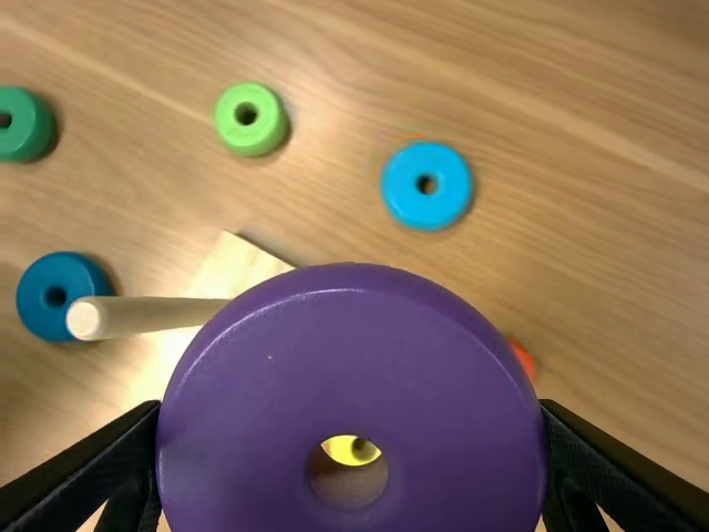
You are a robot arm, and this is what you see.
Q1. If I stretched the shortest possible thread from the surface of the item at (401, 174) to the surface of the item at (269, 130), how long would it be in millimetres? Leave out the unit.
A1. 76

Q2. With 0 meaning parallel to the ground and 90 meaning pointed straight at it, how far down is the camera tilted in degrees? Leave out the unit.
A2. 85

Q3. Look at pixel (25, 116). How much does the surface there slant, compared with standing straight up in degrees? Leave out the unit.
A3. 89

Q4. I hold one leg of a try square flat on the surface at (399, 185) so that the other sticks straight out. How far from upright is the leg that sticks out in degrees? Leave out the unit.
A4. 2

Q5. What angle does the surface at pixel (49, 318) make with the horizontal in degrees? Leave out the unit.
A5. 2

